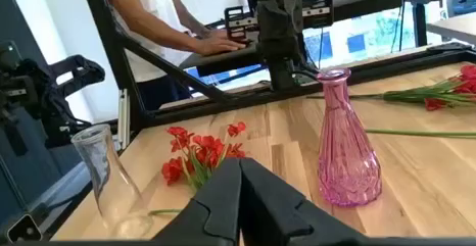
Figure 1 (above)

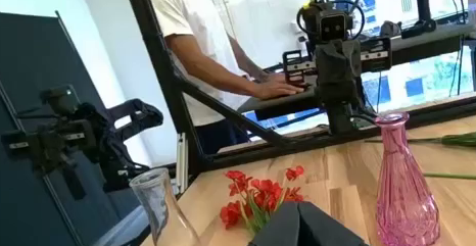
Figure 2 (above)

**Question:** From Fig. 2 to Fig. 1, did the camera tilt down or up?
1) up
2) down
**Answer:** 2)

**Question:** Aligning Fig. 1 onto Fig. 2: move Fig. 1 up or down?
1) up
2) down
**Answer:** 2)

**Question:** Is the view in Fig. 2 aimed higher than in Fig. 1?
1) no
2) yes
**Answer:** 2)

